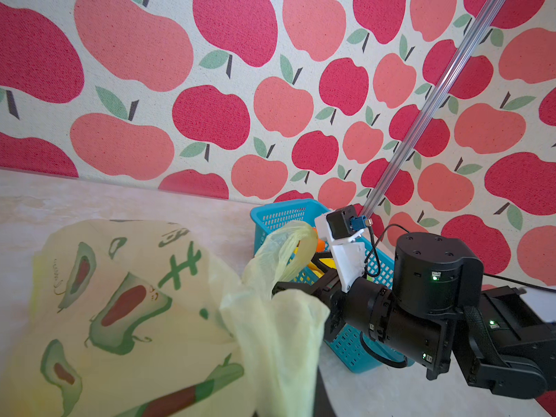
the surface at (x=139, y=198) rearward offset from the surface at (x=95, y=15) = 11 centimeters
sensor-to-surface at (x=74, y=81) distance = 46 centimeters
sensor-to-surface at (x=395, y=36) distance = 65 centimeters
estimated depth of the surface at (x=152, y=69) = 49 centimeters
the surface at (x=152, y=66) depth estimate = 49 centimeters
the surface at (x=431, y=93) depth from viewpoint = 81 centimeters
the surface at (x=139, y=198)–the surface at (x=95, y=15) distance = 31 centimeters
